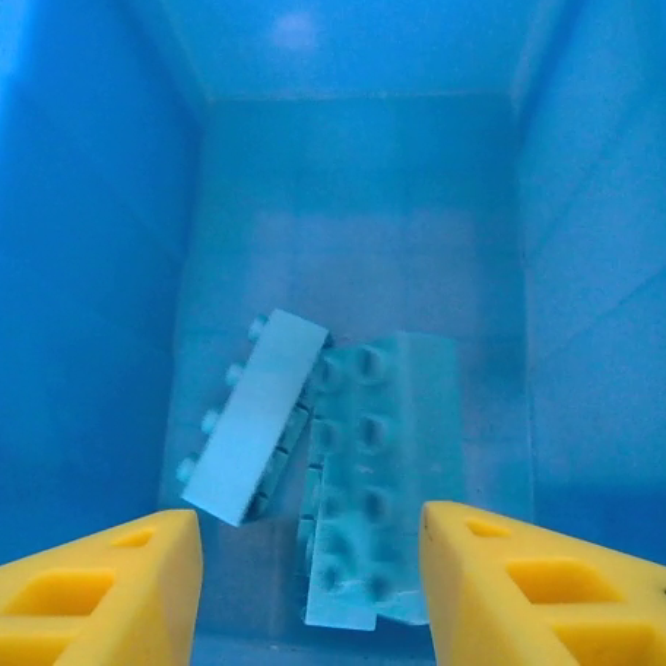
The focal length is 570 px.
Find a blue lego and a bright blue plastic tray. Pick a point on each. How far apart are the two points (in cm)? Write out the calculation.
Blue lego: pixel (260, 424), depth ≈ 16.7 cm
Bright blue plastic tray: pixel (507, 161), depth ≈ 21.6 cm
Offset across the image ≈ 12.8 cm
Depth offset = 21.6 - 16.7 = 4.9 cm
Total distance = √(offset across the image² + depth offset²) = √(12.8² + 4.9²) = 13.7 cm
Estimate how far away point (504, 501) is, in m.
0.183
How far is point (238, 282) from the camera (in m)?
0.216
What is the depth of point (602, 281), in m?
0.136
